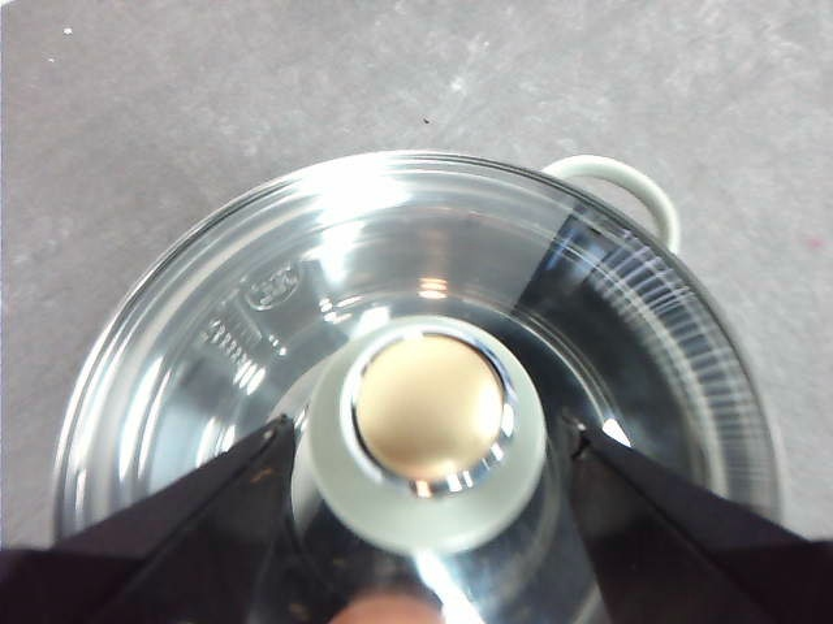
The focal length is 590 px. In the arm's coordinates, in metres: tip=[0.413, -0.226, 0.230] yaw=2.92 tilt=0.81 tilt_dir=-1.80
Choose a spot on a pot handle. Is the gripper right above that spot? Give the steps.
Pot handle: at (586, 165)
Spot straight below the gripper: (426, 449)
Gap right in the image ≈ 0.074 m
Gap up in the image ≈ 0.145 m
Image right, in the arm's axes = (cos(yaw), sin(yaw)) = (cos(2.92), sin(2.92)) = (-0.976, 0.220)
Image up, in the arm's axes = (-sin(yaw), cos(yaw)) = (-0.220, -0.976)
Move = gap right × image right + gap up × image up = 0.074 × (-0.976, 0.220) + 0.145 × (-0.220, -0.976) = (-0.104, -0.125) m
New position = tip + move = (0.413, -0.226) + (-0.104, -0.125) = (0.309, -0.351) m
Distance to move = √((-0.104)² + (-0.125)²) = 0.163 m
Lined up (within 0.02 m)? 0.163 ≥ 0.02, so no
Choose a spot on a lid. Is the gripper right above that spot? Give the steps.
Lid: at (397, 299)
Spot straight below the gripper: (426, 449)
Gap right in the image ≈ -0.014 m
Gap up in the image ≈ 0.099 m
Image right, in the arm's axes = (cos(yaw), sin(yaw)) = (cos(2.92), sin(2.92)) = (-0.976, 0.220)
Image up, in the arm's axes = (-sin(yaw), cos(yaw)) = (-0.220, -0.976)
Move = gap right × image right + gap up × image up = -0.014 × (-0.976, 0.220) + 0.099 × (-0.220, -0.976) = (-0.008, -0.100) m
New position = tip + move = (0.413, -0.226) + (-0.008, -0.100) = (0.405, -0.326) m
Distance to move = √((-0.008)² + (-0.100)²) = 0.100 m
Lined up (within 0.02 m)? 0.100 ≥ 0.02, so no
